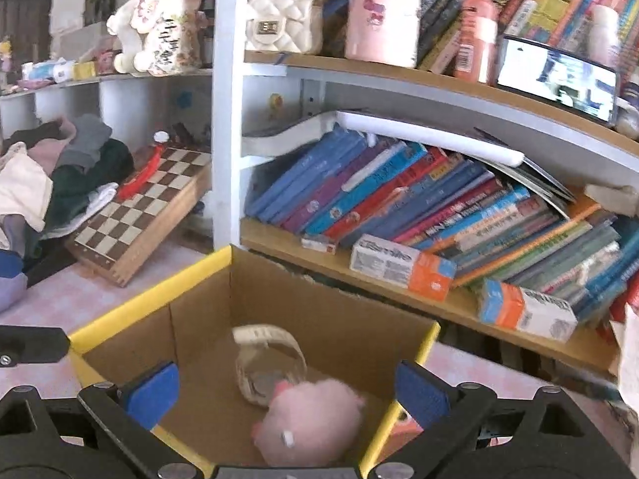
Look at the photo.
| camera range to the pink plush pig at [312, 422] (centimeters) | 26.1 |
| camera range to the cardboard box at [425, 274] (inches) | 18.7 |
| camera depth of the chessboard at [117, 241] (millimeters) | 515 |
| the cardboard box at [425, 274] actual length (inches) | 5.7 |
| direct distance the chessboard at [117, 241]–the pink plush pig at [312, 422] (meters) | 0.406 |
